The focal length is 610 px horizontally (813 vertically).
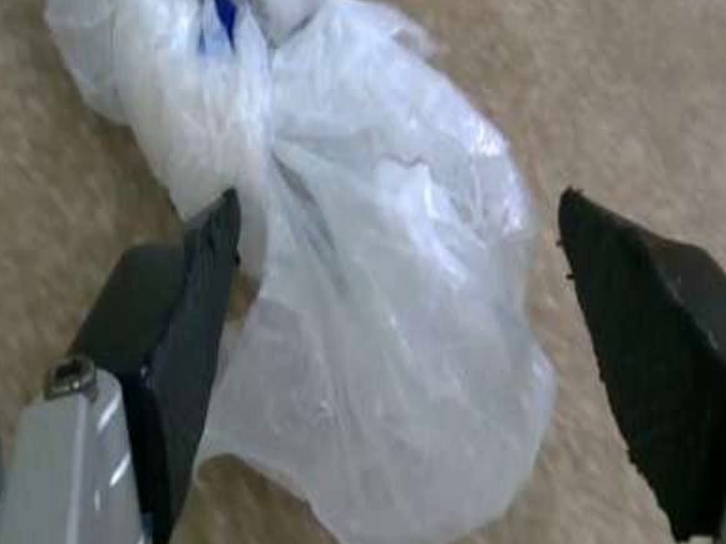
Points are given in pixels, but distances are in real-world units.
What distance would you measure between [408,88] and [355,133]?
0.016 metres

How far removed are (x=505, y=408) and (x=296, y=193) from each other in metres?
0.057

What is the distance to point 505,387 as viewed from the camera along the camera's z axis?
0.438ft

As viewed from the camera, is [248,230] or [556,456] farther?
[556,456]

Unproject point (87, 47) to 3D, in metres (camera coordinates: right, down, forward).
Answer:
(-0.062, -0.038, 0.134)

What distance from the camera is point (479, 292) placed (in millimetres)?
133

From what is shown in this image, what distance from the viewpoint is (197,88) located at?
127 millimetres

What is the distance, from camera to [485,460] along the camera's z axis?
0.428 ft

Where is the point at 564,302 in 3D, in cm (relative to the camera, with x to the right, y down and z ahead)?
(6.5, 0.7, 20.0)

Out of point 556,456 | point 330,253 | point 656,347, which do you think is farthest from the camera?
point 556,456

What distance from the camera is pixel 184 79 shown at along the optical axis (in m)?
0.126

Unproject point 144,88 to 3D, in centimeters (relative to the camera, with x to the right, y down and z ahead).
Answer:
(-4.6, -2.9, 12.6)

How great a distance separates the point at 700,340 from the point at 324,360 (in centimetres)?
6.9

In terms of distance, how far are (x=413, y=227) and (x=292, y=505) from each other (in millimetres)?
53

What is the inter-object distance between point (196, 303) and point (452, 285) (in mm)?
56

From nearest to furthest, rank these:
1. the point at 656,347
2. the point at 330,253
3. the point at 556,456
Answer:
the point at 656,347 < the point at 330,253 < the point at 556,456

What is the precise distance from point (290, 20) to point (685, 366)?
0.320 ft

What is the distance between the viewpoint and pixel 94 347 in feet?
0.275

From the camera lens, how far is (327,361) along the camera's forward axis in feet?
0.417

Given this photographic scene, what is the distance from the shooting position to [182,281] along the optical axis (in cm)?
9.5

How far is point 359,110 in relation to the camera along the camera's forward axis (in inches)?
5.40

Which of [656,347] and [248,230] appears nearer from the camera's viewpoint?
[656,347]

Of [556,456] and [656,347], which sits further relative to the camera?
[556,456]
